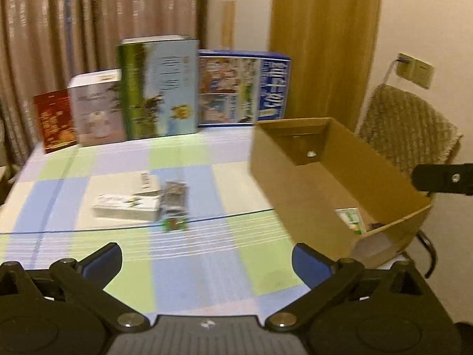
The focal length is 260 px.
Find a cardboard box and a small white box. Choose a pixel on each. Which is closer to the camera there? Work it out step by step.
Cardboard box: at (311, 167), depth ≈ 61.8 cm
Small white box: at (108, 205), depth ≈ 45.7 cm
Comparison: 45.7 < 61.8
Closer to the camera: small white box
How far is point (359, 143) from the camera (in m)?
0.489
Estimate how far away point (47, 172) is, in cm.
57.0
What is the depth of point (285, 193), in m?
0.442
